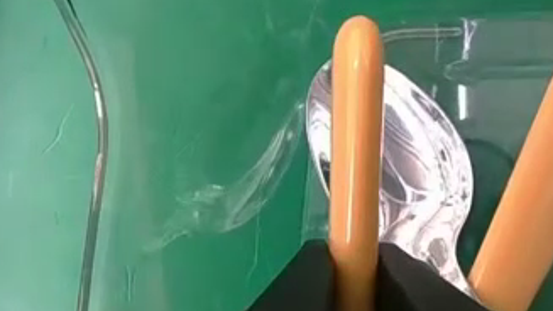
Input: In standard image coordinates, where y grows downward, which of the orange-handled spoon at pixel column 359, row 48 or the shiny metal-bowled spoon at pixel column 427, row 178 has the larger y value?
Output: the shiny metal-bowled spoon
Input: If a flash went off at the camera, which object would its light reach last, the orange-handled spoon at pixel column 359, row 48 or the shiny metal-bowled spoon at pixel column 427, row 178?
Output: the shiny metal-bowled spoon
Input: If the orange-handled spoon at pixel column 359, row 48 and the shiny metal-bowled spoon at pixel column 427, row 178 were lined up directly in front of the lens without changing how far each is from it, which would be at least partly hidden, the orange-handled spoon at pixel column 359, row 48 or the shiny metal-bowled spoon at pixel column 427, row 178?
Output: the shiny metal-bowled spoon
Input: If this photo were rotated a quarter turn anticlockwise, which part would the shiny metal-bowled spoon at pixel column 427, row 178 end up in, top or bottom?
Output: top
